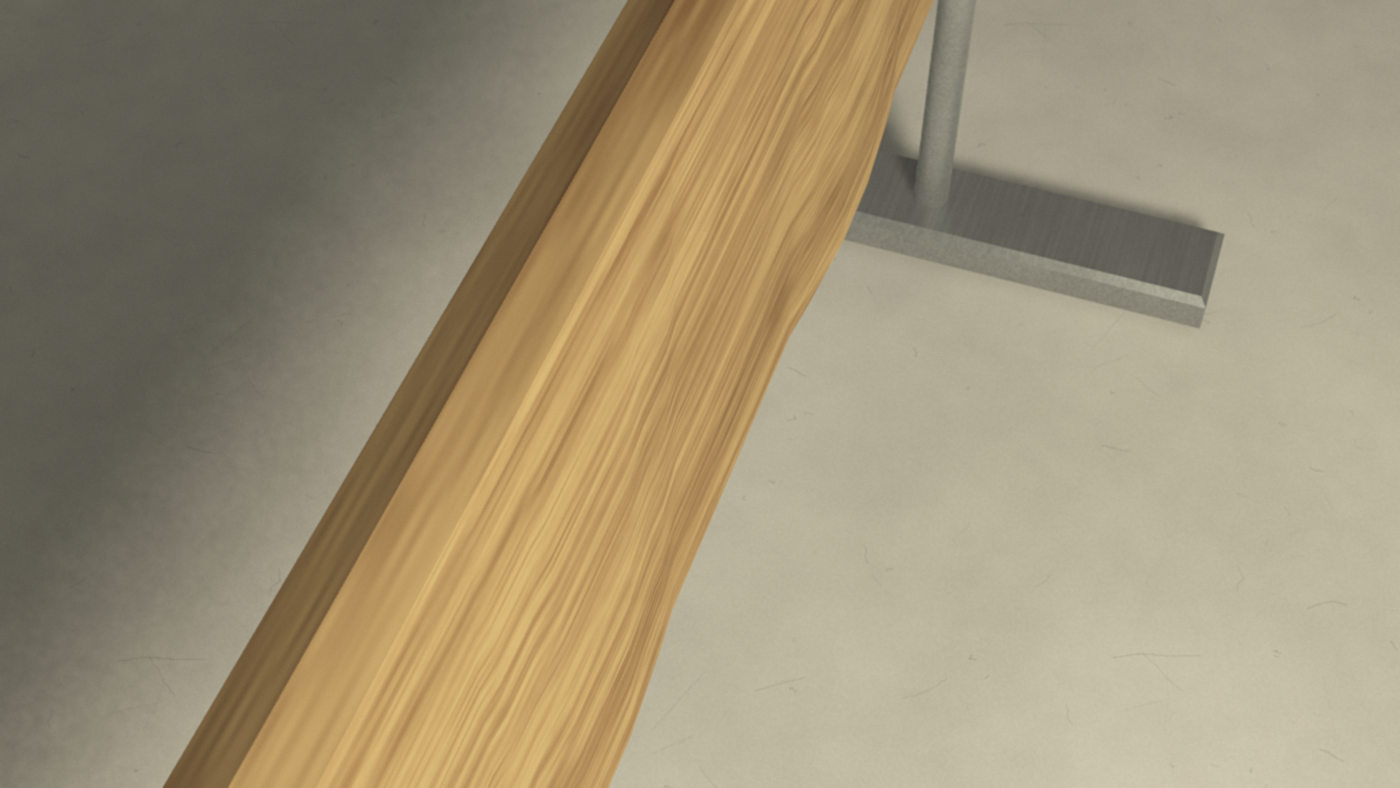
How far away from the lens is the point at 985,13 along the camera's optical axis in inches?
25.41

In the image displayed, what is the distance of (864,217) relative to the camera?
1.866 ft

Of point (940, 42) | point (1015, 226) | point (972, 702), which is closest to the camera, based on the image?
point (972, 702)

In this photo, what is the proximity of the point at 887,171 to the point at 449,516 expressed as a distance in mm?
381

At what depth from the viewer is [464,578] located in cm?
22.2

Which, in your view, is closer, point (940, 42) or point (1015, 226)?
point (940, 42)

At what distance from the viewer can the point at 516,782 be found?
0.258 metres

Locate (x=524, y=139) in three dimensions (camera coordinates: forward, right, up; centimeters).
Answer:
(60.5, -5.2, 7.5)

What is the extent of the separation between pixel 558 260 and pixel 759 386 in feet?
0.361

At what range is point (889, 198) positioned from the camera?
0.573m

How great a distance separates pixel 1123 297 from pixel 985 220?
0.142ft

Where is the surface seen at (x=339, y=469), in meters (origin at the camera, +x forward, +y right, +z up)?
(0.523, -0.092, -0.019)

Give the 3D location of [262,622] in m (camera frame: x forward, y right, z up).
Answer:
(0.206, -0.044, -0.023)

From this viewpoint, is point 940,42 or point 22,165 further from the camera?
point 22,165

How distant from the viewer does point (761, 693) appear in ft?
1.576

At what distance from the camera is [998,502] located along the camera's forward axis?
1.700 feet

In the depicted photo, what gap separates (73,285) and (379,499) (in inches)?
14.86

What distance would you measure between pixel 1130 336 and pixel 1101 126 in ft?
0.278

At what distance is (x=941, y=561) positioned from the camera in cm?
50.6

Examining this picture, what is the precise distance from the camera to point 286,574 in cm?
50.1

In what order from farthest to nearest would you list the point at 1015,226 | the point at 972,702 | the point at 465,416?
1. the point at 1015,226
2. the point at 972,702
3. the point at 465,416
